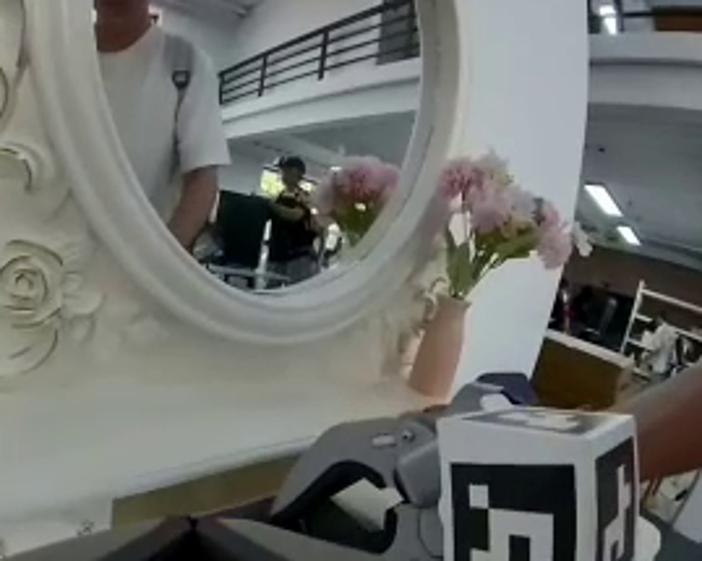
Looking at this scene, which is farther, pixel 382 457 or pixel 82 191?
pixel 82 191

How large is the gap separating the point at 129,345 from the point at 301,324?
0.185 m

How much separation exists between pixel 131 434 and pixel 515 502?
24.5 cm

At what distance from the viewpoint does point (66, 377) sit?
0.257m

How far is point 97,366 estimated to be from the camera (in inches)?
10.93

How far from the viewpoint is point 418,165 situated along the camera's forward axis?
1.879 ft

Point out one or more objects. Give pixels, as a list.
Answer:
- oval cream-framed mirror (244, 66)

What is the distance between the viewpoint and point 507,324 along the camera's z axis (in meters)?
0.973

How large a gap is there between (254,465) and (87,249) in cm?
22.4

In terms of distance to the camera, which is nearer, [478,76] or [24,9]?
[24,9]

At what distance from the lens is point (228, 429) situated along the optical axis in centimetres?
30.1

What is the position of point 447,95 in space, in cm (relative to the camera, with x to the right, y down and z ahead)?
(14.2, -25.1, 55.9)

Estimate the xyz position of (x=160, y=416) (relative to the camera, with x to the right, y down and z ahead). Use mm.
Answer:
(-150, 112, 283)

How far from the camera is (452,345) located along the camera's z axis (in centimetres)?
54.0

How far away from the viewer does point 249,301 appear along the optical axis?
0.373 m

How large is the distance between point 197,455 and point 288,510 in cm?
7.6

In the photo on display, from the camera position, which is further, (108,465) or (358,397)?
(358,397)

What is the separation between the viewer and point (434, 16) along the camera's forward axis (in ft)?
1.791
